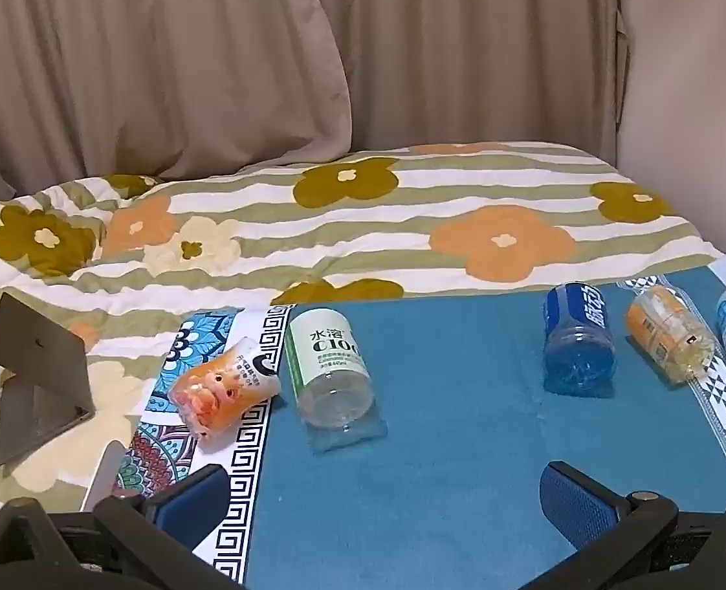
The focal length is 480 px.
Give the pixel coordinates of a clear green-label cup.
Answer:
[330,366]

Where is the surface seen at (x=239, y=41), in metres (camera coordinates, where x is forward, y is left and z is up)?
(1.248, 0.362, 0.754)

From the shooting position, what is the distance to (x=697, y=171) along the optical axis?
1.03m

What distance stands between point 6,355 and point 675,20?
1658 mm

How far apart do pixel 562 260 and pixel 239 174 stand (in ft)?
3.10

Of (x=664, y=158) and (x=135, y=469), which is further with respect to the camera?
(x=664, y=158)

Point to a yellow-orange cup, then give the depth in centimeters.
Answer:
(670,330), 36.5 centimeters

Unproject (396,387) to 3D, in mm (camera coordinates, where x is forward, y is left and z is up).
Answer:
(420, -29, -81)

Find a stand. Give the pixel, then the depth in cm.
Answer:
[39,376], 63.6 cm

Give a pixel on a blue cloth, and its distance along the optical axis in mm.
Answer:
[459,460], 349 mm

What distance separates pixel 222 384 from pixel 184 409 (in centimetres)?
3.8

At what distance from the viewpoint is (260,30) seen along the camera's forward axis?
1232 mm

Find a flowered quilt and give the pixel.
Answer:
(330, 220)

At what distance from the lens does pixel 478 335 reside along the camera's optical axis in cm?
46.2

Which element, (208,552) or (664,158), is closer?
(208,552)

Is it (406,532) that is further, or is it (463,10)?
(463,10)

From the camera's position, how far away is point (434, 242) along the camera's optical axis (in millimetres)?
959

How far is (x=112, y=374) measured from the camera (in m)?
0.76

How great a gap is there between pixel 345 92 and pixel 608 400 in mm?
1148

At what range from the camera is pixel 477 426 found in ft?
1.23

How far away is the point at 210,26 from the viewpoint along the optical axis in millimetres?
1224

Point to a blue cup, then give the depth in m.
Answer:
(579,337), 0.361 m

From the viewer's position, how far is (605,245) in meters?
0.89
